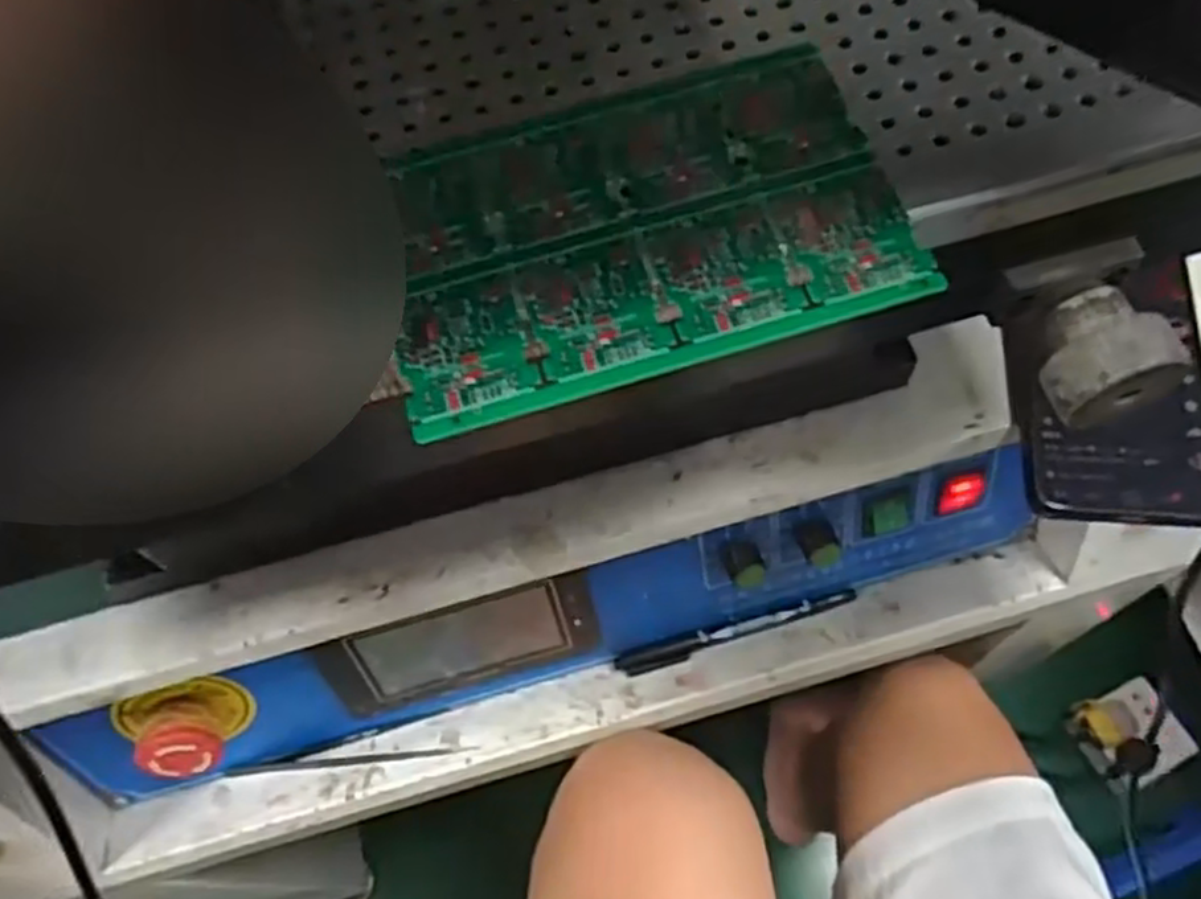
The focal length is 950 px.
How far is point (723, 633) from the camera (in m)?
0.525
